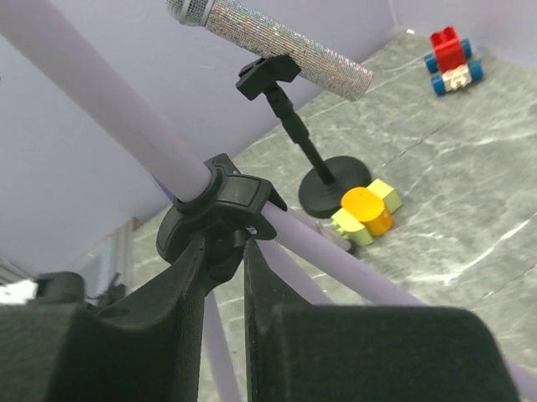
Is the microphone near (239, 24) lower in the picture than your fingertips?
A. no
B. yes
A
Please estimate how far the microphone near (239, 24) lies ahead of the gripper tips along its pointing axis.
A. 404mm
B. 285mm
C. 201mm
B
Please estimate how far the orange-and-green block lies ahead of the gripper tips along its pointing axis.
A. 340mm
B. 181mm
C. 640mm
B
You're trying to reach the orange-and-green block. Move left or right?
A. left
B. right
B
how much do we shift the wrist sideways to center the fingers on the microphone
Right 4mm
